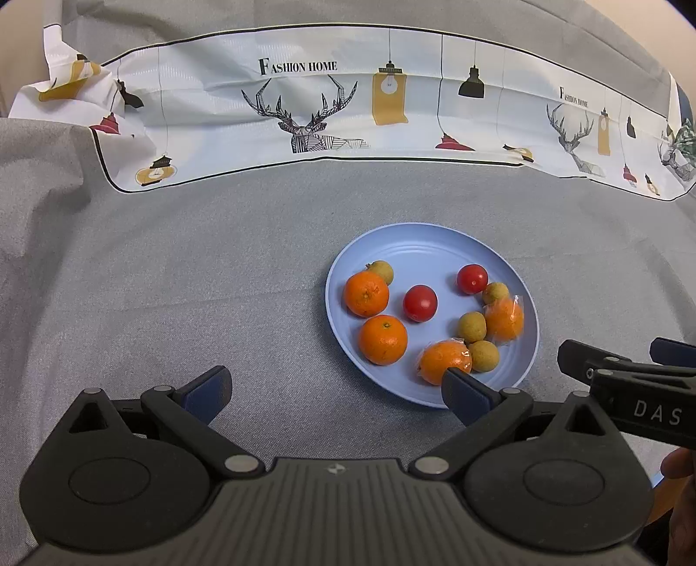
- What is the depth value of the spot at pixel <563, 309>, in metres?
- 0.295 m.
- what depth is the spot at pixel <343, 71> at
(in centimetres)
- 44.1 cm.
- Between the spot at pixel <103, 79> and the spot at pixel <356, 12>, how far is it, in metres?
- 0.401 m.
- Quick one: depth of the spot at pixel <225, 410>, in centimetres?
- 21.9 cm.
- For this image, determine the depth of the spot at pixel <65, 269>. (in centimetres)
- 25.5 cm.
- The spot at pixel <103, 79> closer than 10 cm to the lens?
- Nope.
